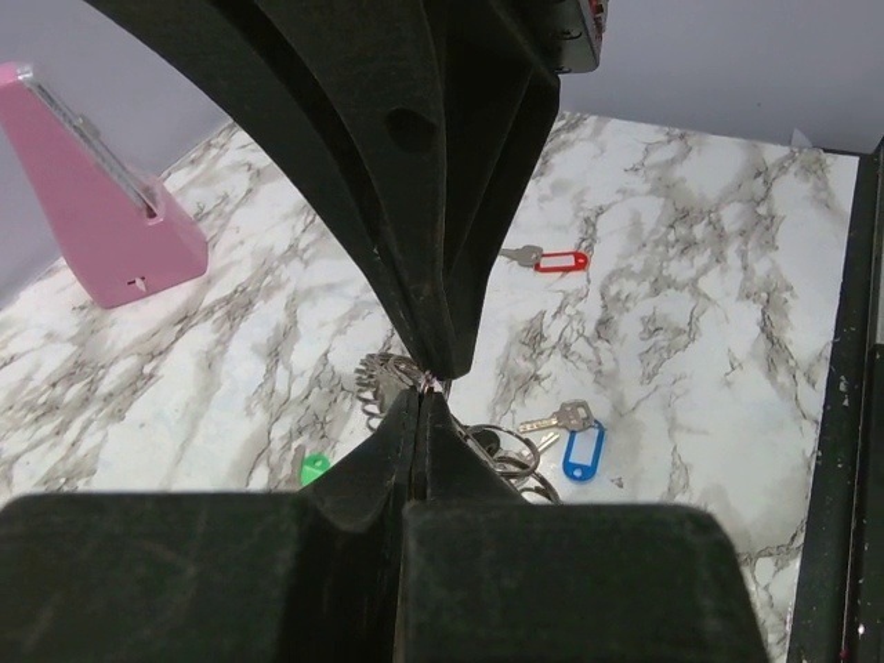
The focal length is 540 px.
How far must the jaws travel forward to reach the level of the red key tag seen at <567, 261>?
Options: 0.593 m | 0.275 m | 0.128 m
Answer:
0.275 m
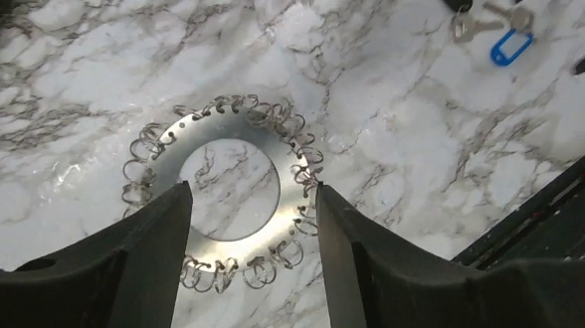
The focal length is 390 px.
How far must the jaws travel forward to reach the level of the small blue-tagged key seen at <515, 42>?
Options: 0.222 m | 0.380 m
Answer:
0.222 m
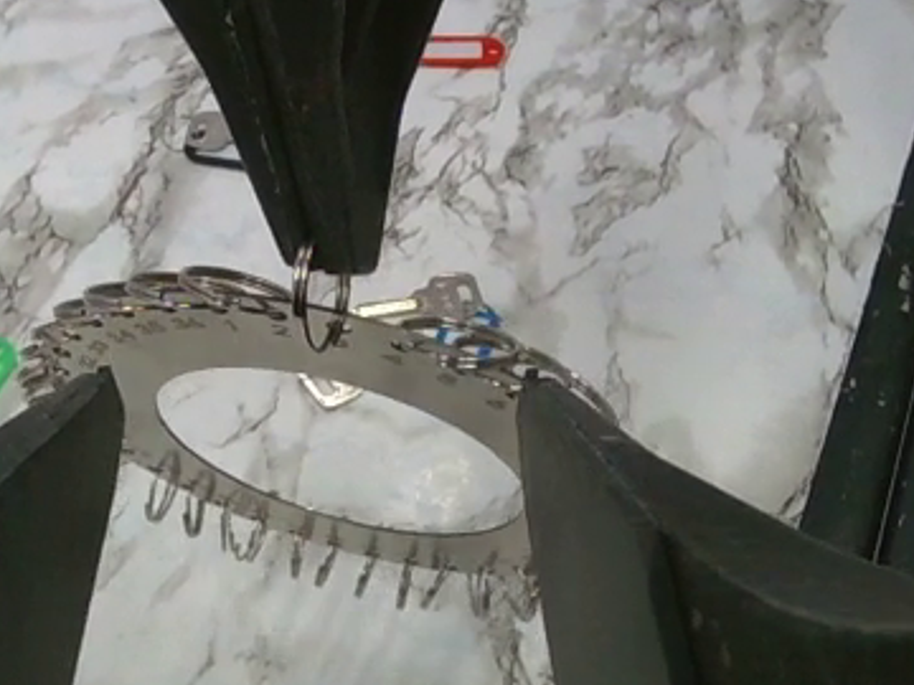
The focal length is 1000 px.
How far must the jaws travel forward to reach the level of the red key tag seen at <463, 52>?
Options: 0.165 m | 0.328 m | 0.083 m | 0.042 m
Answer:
0.328 m
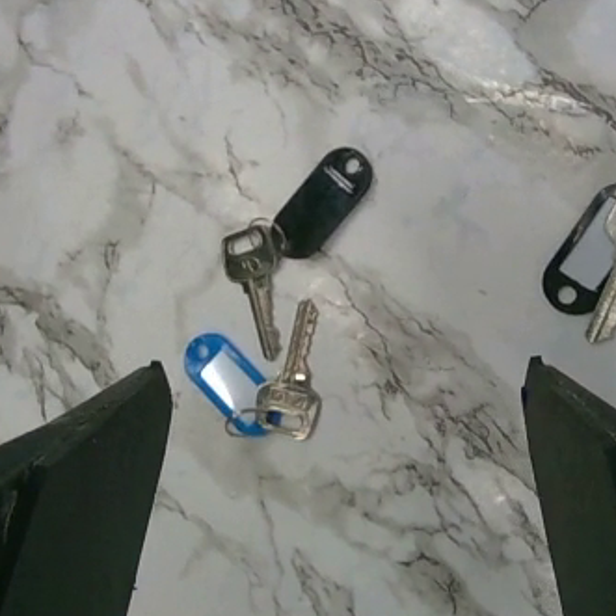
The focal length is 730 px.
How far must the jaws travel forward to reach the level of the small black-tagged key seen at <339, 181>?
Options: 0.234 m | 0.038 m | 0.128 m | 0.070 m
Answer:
0.128 m
